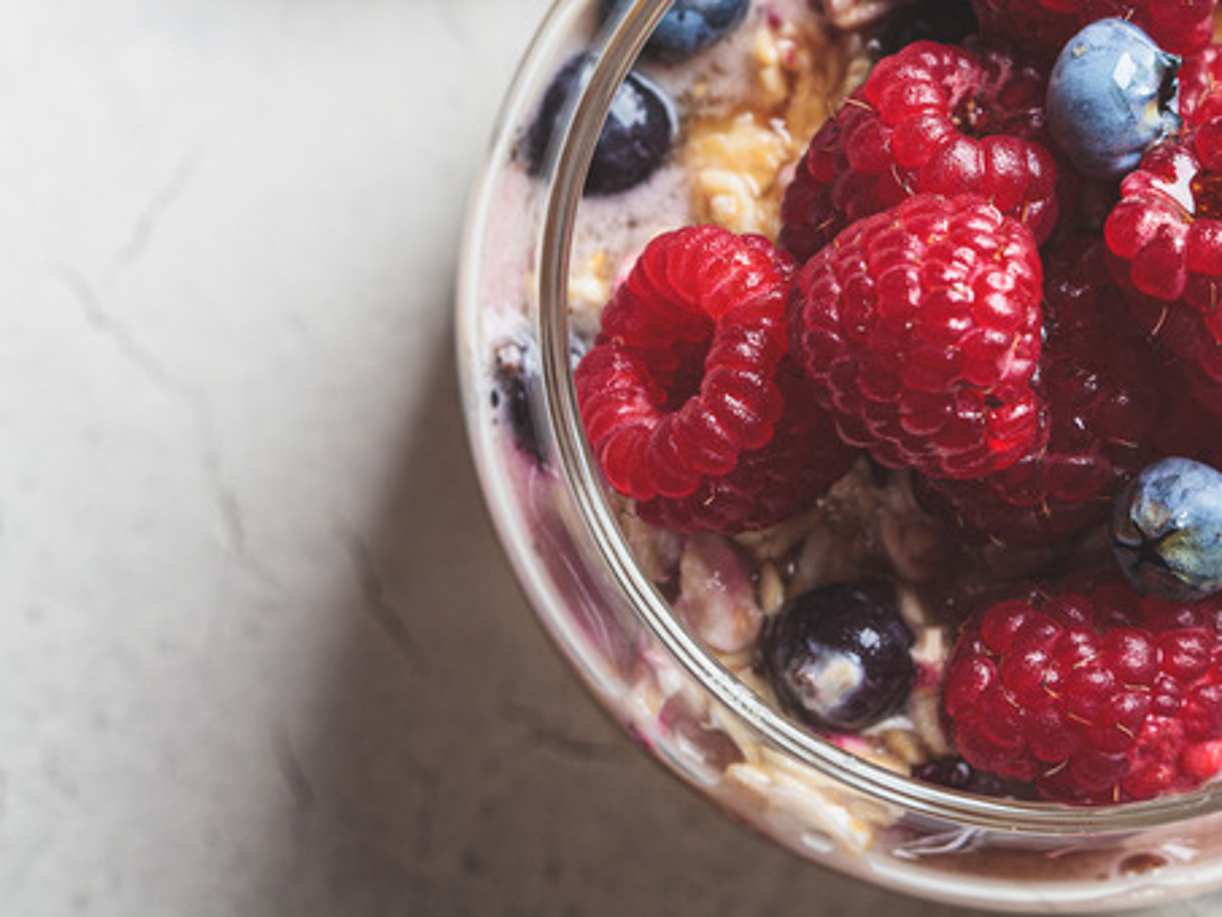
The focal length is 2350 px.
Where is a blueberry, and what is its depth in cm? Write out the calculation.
Location: (1110, 98)
Edge pixels: (1096, 176), (1123, 22)
Apparent size = √((1123 − 1096)² + (176 − 22)²) = 156 px
Actual size ≈ 1.1 cm
Distance from the camera = focal length × actual size ÷ apparent size = 2350 × 1.1 ÷ 156 = 16.6 cm
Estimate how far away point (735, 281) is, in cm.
16.7
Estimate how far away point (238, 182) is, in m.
0.230
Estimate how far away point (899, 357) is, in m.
0.158
